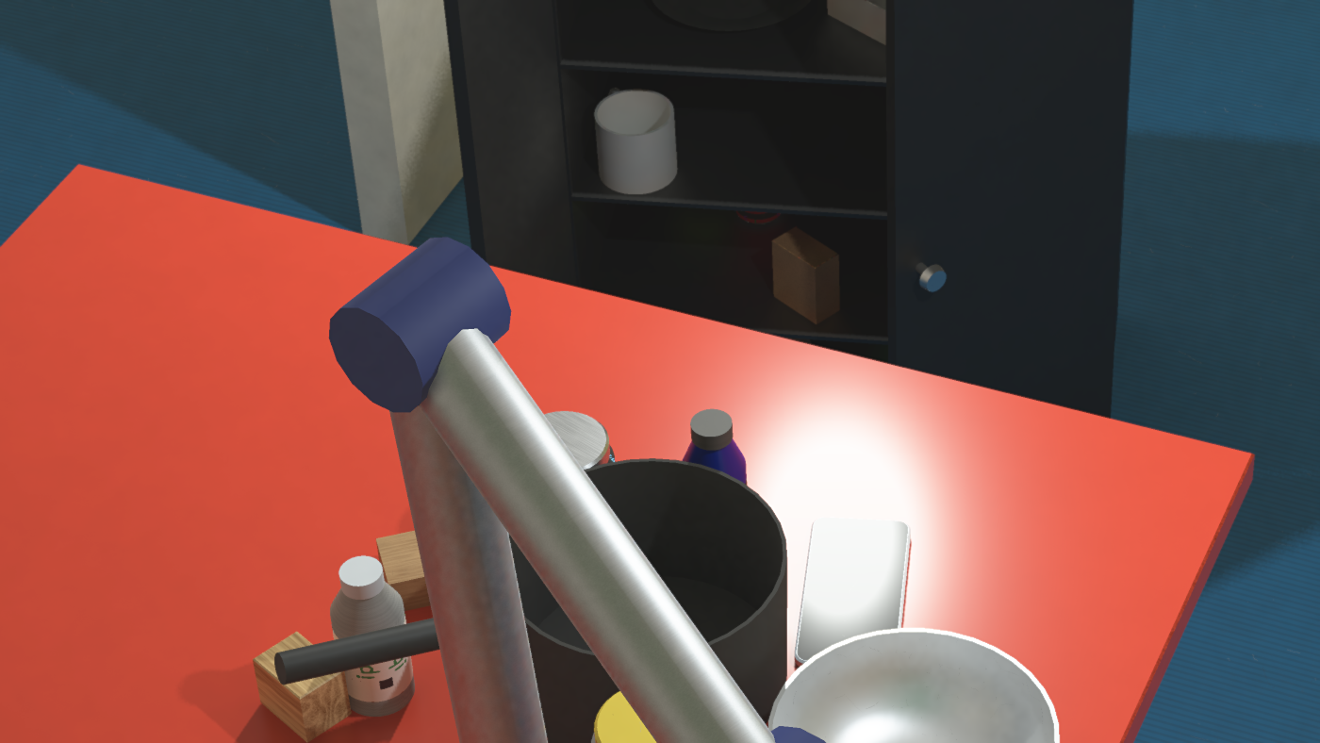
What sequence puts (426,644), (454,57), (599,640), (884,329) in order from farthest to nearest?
1. (884,329)
2. (454,57)
3. (426,644)
4. (599,640)

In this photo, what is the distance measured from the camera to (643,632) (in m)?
1.594

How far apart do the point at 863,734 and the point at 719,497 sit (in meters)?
0.200

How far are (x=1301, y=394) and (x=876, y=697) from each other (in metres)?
1.558

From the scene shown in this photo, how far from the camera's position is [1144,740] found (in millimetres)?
3293

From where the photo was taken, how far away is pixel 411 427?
166.9 cm

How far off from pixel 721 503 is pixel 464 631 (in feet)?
1.898

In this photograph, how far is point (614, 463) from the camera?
230.7 cm

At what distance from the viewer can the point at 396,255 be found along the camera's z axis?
2.689 meters

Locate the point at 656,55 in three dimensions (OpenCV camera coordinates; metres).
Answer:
(-0.003, -0.327, 3.352)

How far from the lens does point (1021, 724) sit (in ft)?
7.253

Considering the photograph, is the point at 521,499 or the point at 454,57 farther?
the point at 454,57

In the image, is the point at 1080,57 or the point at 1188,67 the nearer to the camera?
the point at 1080,57

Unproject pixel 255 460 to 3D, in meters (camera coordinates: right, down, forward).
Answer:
(-0.312, 0.069, 2.503)

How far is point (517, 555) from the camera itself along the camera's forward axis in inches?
89.75

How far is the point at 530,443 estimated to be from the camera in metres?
1.618

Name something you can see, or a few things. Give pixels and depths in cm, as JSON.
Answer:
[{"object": "bottle", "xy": [367, 615], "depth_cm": 223.3}]

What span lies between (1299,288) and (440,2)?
1.078 metres
